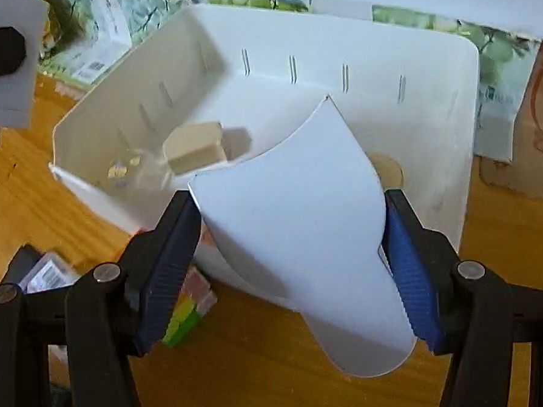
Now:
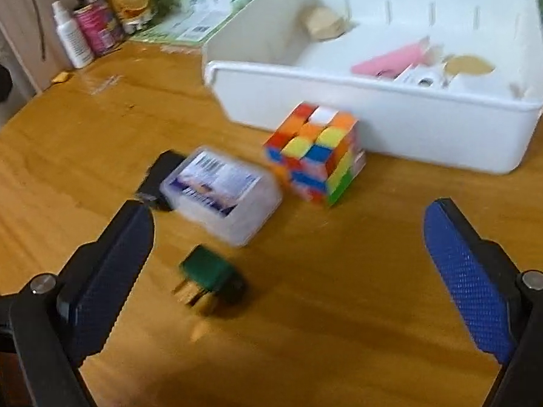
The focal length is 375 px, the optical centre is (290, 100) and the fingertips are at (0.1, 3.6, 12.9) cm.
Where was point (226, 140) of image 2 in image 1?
[86, 234]
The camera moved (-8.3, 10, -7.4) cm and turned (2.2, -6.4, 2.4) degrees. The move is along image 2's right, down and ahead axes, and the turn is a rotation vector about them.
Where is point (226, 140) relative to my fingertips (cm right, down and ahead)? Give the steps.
In image 1: (86, 234)
Lens distortion: too large to triangulate
Estimated depth ≈ 38.3 cm
Right of the camera = (x − centre x) × depth / focal length = (226 − 290) × 38.3 / 375 = -6.5 cm
Down from the camera = (y − centre y) × depth / focal length = (140 − 100) × 38.3 / 375 = 4.1 cm
From the fingertips = (right, down, depth) − fingertips = (-6.5, 4.1, 38.3) − (0.1, 3.6, 12.9) = (-6.6, 0.5, 25.4) cm
Would closing now pinch that exact spot? no
